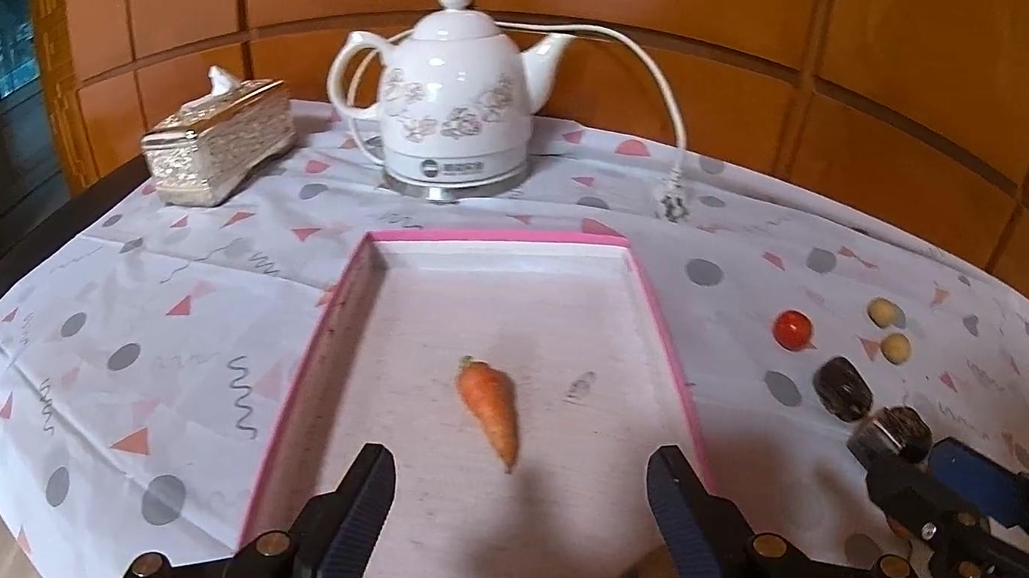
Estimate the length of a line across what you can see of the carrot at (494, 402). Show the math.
Actual size ~ 5.2 cm
Opposite edges: (465, 356), (518, 441)
Size in the image = sqrt((518 - 465)**2 + (441 - 356)**2) = 100 px
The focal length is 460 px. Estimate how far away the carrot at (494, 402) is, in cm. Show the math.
Distance = focal length * actual size / size in the image = 460 * 5.2 / 100 = 23.9 cm
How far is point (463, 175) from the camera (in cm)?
40.4
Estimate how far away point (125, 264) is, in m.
0.330
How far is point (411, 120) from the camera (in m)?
0.367
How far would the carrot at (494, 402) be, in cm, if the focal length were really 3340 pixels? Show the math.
Distance = focal length * actual size / size in the image = 3340 * 5.2 / 100 = 173.7 cm
